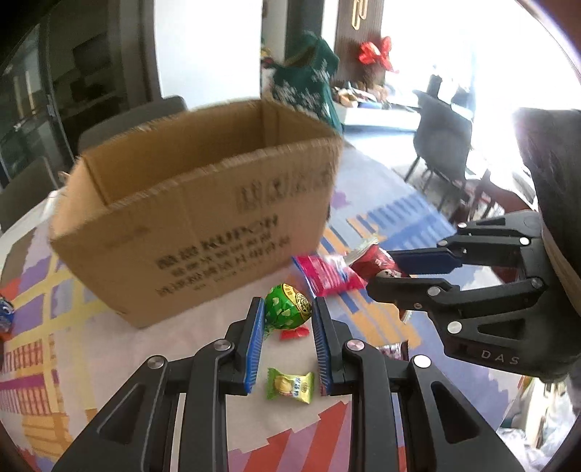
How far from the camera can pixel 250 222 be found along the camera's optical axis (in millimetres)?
166

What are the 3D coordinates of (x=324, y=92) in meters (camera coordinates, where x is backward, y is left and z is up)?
(-0.312, -0.062, 0.263)

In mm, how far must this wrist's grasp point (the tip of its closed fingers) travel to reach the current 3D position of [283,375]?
87

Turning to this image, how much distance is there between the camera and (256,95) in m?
1.17

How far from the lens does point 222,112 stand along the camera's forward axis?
0.706 ft

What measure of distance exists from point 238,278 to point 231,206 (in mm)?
94

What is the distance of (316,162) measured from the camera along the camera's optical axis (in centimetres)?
15.4

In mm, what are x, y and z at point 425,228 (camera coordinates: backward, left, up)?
(-314, -223, 30)

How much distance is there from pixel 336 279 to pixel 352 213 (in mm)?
139

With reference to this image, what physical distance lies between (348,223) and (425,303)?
21.7 centimetres

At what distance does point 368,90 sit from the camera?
2.00 metres

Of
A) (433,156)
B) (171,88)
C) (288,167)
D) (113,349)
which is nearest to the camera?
(288,167)

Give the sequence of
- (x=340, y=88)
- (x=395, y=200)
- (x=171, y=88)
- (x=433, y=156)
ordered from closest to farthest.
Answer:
(x=395, y=200)
(x=171, y=88)
(x=433, y=156)
(x=340, y=88)

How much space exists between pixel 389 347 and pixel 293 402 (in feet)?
0.35

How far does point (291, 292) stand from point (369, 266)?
54 mm

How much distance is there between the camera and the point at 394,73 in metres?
1.72

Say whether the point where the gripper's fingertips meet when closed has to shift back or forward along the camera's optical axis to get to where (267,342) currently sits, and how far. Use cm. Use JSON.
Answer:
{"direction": "forward", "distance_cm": 7.0}

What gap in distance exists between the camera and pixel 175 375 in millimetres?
61

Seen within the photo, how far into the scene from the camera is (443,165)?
1.05 meters

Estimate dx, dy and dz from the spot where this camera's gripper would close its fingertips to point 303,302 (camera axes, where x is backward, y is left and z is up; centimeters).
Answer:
(0.8, -0.9, 0.3)

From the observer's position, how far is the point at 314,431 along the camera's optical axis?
0.15m

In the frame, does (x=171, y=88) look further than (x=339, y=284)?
Yes

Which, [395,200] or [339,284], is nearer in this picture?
[339,284]

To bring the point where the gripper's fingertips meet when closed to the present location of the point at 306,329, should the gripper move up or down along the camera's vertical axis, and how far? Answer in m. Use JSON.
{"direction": "down", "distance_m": 0.046}

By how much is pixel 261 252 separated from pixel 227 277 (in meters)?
0.04

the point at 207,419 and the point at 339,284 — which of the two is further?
the point at 339,284

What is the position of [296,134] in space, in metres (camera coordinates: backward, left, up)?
(-0.211, -0.009, 0.117)
